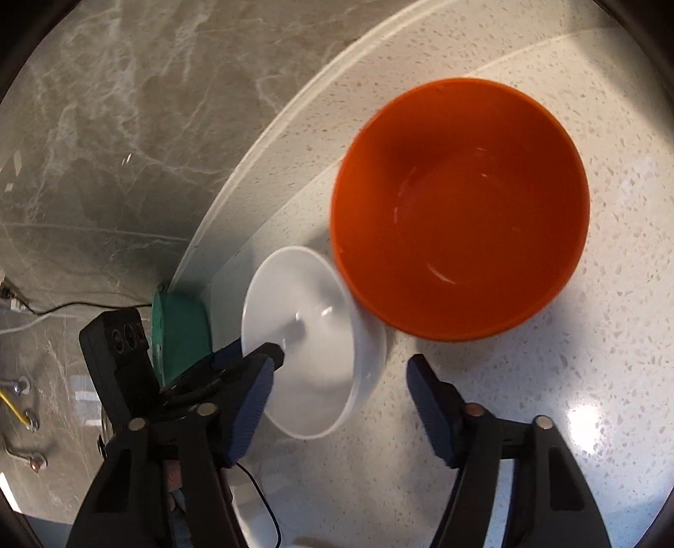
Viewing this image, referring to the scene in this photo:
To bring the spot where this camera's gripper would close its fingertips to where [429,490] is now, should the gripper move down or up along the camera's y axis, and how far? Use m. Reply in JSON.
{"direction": "down", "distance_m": 0.098}

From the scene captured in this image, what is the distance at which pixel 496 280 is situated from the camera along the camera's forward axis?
10.9 cm

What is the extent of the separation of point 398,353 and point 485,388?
6.0 cm

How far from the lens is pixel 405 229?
0.148 metres

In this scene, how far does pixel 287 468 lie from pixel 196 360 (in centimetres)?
23.5

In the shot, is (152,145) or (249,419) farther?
(152,145)

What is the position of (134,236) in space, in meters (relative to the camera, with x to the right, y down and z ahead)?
(-0.270, -0.073, 0.261)

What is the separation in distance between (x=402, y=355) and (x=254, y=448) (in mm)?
263

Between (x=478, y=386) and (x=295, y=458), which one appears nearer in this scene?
(x=478, y=386)

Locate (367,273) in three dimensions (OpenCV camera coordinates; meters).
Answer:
(0.014, -0.009, 0.126)

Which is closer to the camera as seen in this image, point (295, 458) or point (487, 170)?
point (487, 170)

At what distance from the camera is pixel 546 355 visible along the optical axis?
0.096m

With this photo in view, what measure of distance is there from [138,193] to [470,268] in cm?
30.3

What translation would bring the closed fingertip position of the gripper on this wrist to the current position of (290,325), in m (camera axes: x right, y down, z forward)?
(-0.038, -0.011, 0.069)

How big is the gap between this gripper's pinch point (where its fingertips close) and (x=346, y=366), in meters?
0.044

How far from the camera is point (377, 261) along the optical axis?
13.4 cm

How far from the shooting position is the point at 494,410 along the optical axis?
0.366ft

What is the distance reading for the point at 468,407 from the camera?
0.248ft

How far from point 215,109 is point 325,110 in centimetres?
8.8

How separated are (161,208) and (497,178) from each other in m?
0.317

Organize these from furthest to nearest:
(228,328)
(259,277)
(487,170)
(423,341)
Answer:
(228,328) → (259,277) → (423,341) → (487,170)

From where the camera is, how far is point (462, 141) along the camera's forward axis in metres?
0.115

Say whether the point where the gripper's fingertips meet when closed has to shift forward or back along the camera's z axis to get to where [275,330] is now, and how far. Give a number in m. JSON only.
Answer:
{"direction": "forward", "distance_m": 0.068}

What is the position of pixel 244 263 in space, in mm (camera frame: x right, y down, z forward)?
(-116, -35, 307)

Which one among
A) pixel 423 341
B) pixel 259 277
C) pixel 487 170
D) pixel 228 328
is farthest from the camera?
pixel 228 328

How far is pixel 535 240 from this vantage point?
0.096 metres

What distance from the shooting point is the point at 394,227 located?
0.488 feet
